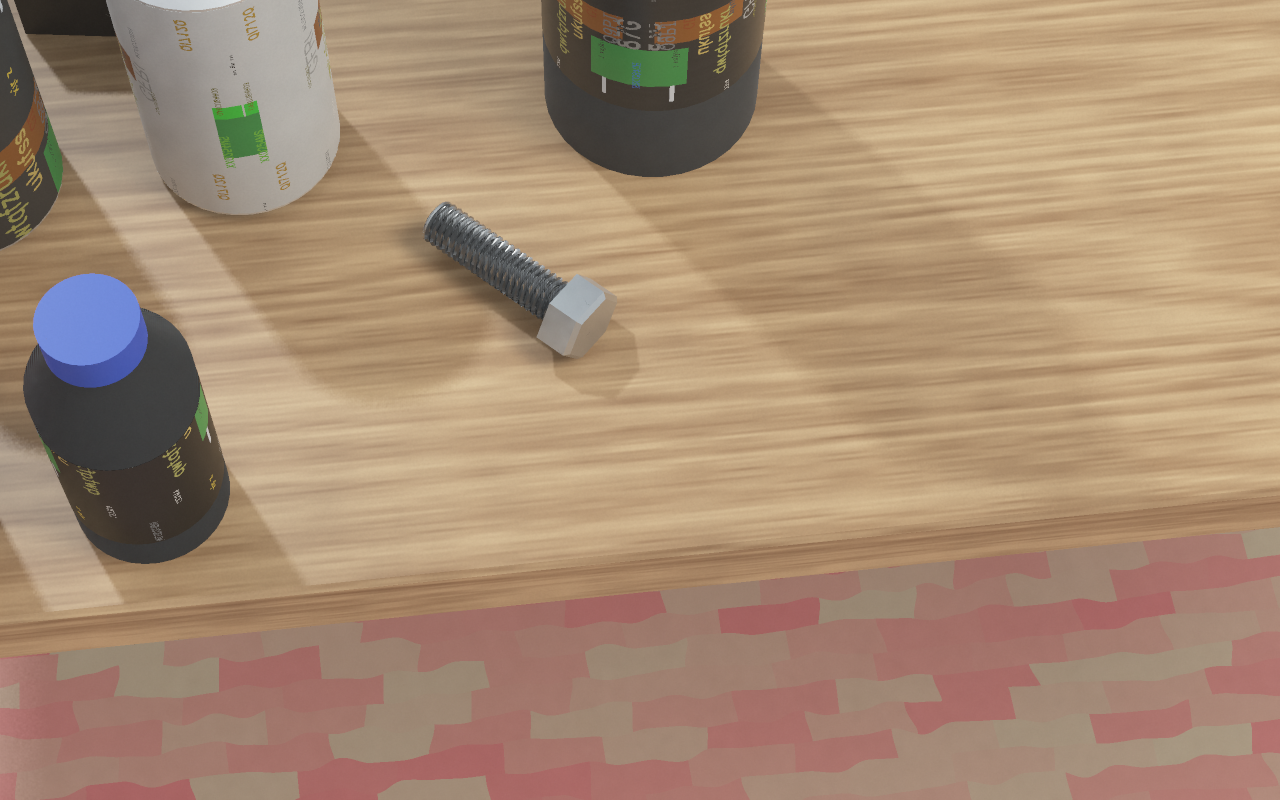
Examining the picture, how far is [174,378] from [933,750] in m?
0.96

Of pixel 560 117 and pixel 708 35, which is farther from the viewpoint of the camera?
pixel 560 117

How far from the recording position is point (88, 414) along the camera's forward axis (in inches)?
26.93

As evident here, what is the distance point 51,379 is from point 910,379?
0.927 feet

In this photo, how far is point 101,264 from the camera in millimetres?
812

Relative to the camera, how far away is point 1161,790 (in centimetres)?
155.9

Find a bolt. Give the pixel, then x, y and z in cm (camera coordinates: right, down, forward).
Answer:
(525, 281), at (-3.8, -3.9, 79.0)

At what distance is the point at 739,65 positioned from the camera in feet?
2.61

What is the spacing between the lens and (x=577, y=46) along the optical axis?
0.78 metres

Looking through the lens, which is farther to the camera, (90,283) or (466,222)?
(466,222)

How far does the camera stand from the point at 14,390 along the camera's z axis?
2.588 ft

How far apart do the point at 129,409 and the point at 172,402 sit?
1.4 cm

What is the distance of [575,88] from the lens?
0.80m

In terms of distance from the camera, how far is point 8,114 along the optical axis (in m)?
0.76

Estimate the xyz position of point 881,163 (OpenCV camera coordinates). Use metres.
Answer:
(0.085, -0.083, 0.837)

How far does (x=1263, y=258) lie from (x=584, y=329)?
23.8 centimetres

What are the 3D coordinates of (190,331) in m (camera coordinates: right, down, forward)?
(-0.151, -0.023, 0.800)

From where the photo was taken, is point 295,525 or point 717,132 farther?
point 717,132
